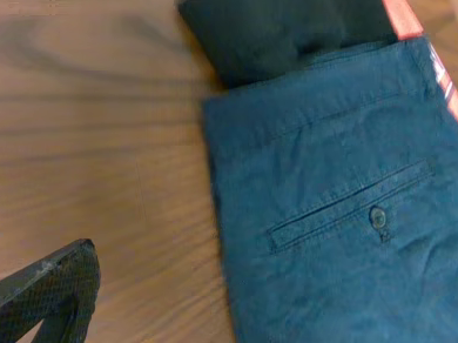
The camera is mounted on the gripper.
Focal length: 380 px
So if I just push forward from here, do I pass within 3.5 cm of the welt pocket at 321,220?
no
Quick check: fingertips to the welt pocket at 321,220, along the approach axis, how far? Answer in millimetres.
Still 119 mm.
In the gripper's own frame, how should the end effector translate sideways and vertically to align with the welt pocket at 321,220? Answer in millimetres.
Aligning the claw with the welt pocket at 321,220 in the gripper's frame takes 23 mm to the right and 77 mm down.
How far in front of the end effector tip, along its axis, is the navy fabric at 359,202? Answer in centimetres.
13.3 cm along the approach axis.
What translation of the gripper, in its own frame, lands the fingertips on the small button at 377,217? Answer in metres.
It's 0.061 m to the right, 0.083 m down and 0.130 m forward.
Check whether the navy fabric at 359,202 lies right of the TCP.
yes
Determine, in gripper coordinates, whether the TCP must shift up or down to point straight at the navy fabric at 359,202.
In the gripper's frame, the vertical direction toward the navy fabric at 359,202 is down.
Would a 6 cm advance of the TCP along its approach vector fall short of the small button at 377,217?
yes
